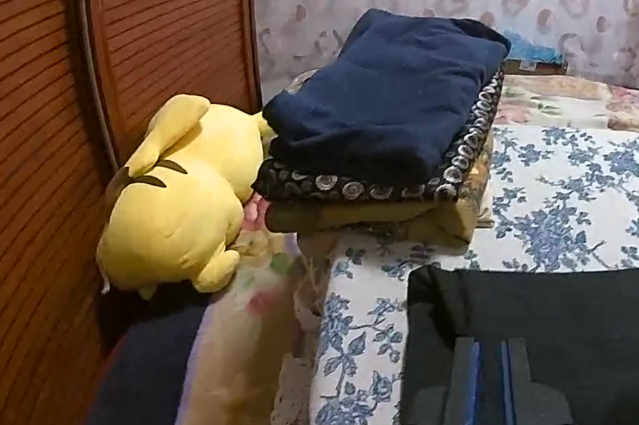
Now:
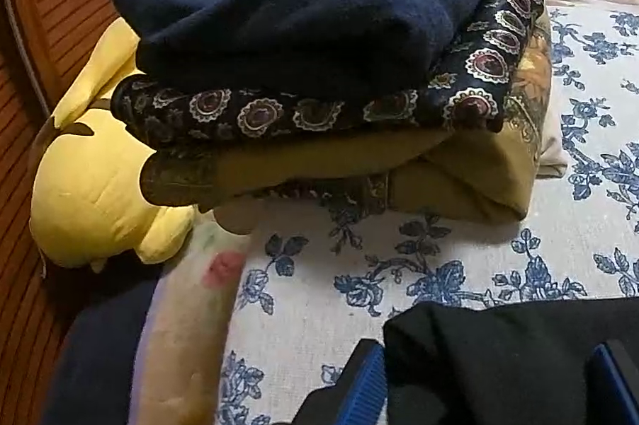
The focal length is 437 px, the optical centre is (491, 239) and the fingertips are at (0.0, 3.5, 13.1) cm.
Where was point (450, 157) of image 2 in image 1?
[436, 215]
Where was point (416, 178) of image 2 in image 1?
[420, 225]
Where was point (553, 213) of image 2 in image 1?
[484, 243]
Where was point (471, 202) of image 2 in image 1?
[445, 237]
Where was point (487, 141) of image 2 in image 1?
[453, 208]
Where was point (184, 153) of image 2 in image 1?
[299, 204]
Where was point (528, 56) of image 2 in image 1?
[475, 166]
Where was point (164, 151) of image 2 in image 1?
[284, 202]
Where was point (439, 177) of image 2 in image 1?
[430, 224]
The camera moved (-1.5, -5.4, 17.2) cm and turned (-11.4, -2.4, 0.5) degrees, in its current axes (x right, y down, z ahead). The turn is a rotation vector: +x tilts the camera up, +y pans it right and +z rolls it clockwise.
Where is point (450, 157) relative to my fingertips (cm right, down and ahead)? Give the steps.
Same point in image 1: (436, 215)
Lens distortion: small
With the camera's turn undone = (436, 215) rotated by (11.4, 2.4, -0.5) degrees = (453, 126)
Disparity in y = 126 - 157 = -31 px
Pixels from centre = 126 - 239 = -113 px
Depth = (focal length * move down - pixels from centre * move ahead) / disparity = (437 * (-5.4) - (-113) * 17.2) / (-31) = (-2359.8 - (-1943.6)) / (-31) = -416.2 / (-31) = 13.4 cm
Right of the camera = (x - centre x) * depth / focal length = (450 - 491) * 13.4 / 437 = -1.3 cm
Down from the camera = (y - centre y) * depth / focal length = (157 - 239) * 13.4 / 437 = -2.5 cm
From the fingertips = (right, down, depth) - fingertips = (-1.3, -2.5, 13.4) - (0.0, 3.5, 13.1) = (-1.3, -6.0, 0.3) cm
Between the fingers? no
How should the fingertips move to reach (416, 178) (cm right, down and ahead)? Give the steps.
Same point in image 1: (420, 225)
Lens distortion: small
With the camera's turn undone = (420, 225) rotated by (11.4, 2.4, -0.5) degrees = (437, 137)
Disparity in y = 137 - 178 = -41 px
Pixels from centre = 137 - 239 = -102 px
Depth = (focal length * move down - pixels from centre * move ahead) / disparity = (437 * (-5.4) - (-102) * 17.2) / (-41) = (-2359.8 - (-1754.4)) / (-41) = -605.4 / (-41) = 14.8 cm
Right of the camera = (x - centre x) * depth / focal length = (416 - 491) * 14.8 / 437 = -2.5 cm
Down from the camera = (y - centre y) * depth / focal length = (178 - 239) * 14.8 / 437 = -2.1 cm
From the fingertips = (right, down, depth) - fingertips = (-2.5, -2.1, 14.8) - (0.0, 3.5, 13.1) = (-2.5, -5.6, 1.7) cm
Between the fingers? no
